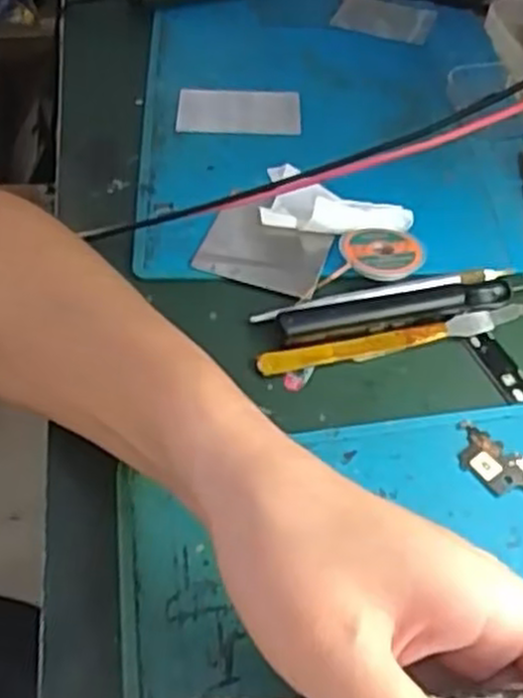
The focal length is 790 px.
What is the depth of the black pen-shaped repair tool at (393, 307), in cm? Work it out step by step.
Edge pixels: (279, 329), (510, 293)
Real span across the view ≈ 11.8 cm
Span in pixels = √((510 − 279)² + (329 − 293)²) = 234 px
Depth = focal length × real span / span in pixels = 790 × 11.8 / 234 = 39.8 cm
